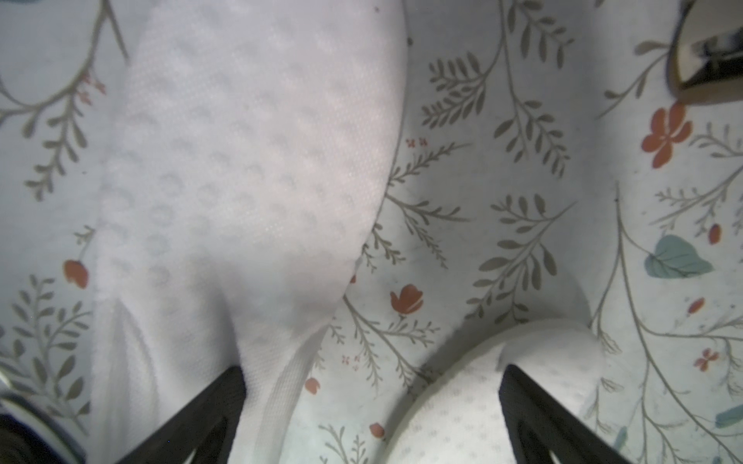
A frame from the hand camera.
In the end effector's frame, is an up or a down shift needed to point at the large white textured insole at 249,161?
up

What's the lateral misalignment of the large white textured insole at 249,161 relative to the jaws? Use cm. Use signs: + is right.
-3.4

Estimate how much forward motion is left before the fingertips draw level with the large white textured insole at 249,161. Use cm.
1.2

